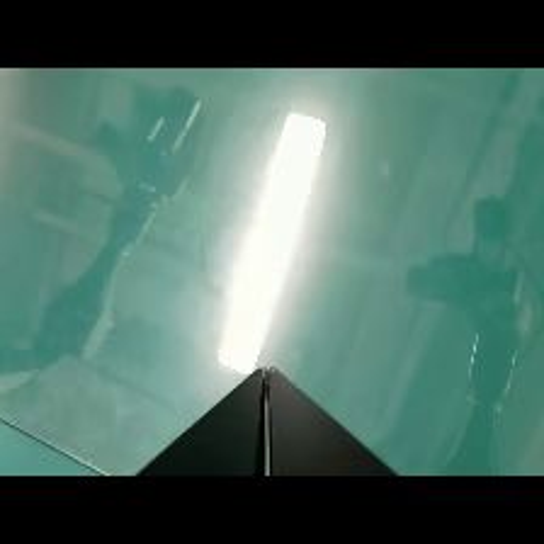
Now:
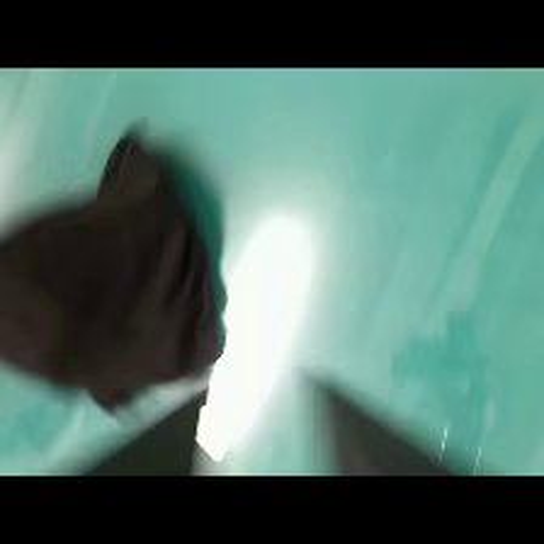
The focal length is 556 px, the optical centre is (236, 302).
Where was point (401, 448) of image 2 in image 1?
on the gripper
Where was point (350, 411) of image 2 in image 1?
on the gripper
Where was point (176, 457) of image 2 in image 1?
on the gripper
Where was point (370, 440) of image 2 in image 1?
on the gripper
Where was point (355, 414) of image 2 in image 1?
on the gripper
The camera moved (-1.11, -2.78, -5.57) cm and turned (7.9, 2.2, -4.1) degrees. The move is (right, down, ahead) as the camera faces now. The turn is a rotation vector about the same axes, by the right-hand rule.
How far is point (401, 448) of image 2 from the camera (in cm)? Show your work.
Match in image 1: it moves with the camera, so can't triangulate
Depth ≈ 11.3 cm
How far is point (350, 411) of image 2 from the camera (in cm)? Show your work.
Match in image 1: it moves with the camera, so can't triangulate
Depth ≈ 13.3 cm
